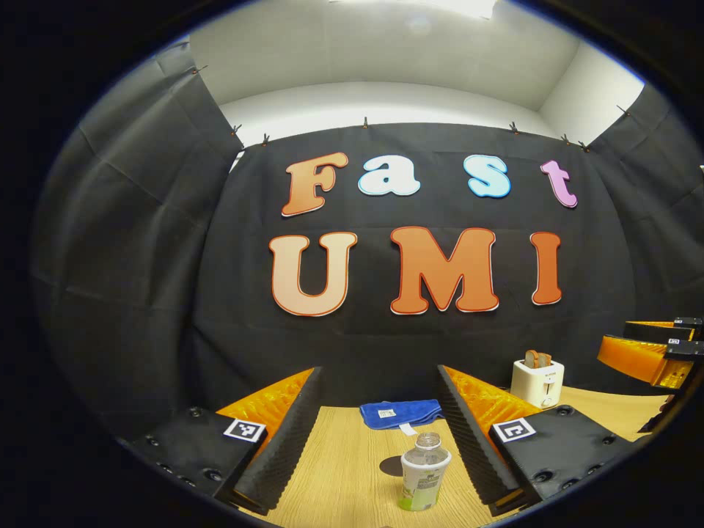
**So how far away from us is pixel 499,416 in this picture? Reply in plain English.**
Roughly 66 mm.

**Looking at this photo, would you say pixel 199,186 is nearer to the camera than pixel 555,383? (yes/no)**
No.

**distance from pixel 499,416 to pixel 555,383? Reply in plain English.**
roughly 589 mm

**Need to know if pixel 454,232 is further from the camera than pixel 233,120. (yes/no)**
No.

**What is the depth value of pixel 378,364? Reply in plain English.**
The depth is 603 mm.

